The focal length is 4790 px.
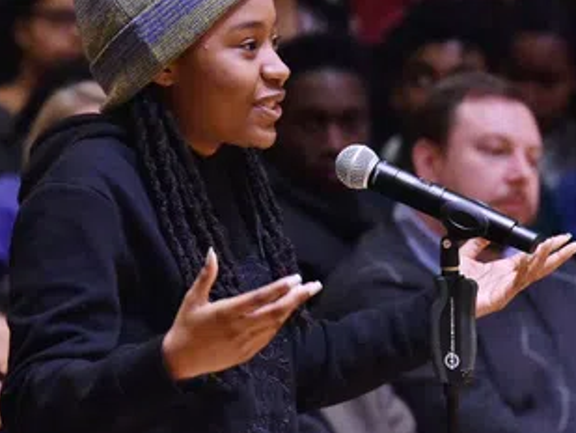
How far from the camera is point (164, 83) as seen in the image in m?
5.45

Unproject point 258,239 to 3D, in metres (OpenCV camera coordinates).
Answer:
(-0.03, 0.03, 5.59)

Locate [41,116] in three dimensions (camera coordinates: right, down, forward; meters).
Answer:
(-0.53, -0.22, 10.41)

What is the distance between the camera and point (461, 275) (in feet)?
17.7

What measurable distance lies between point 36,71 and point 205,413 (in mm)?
6764

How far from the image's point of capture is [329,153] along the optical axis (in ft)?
31.8

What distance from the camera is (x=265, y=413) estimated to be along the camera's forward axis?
211 inches

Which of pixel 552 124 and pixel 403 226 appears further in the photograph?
pixel 552 124

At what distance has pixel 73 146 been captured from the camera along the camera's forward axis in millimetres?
5368

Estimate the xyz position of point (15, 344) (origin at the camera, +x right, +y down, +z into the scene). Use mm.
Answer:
(-295, 138, 5193)

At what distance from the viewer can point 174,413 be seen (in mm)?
5191

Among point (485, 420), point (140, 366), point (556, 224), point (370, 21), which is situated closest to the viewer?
point (140, 366)

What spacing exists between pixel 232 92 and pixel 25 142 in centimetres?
585

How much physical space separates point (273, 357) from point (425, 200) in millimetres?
259

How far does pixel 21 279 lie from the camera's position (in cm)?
517

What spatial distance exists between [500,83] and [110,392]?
370 cm

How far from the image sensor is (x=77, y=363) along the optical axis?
16.4 ft

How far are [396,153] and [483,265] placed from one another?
4.54 metres

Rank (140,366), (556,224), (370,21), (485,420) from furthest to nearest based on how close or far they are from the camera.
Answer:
(370,21)
(556,224)
(485,420)
(140,366)

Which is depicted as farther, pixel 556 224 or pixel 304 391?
pixel 556 224

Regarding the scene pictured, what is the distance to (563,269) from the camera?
8664 millimetres

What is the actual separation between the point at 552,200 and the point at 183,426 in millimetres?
5372

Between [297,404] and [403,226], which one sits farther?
[403,226]
